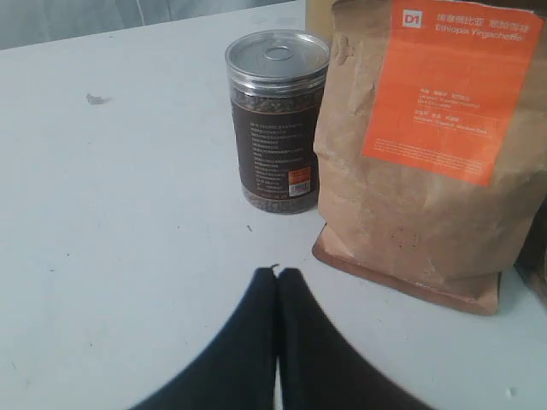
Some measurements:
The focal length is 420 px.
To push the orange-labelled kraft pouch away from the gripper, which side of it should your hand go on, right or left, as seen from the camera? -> left
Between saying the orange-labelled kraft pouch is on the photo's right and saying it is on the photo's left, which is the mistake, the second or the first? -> the second
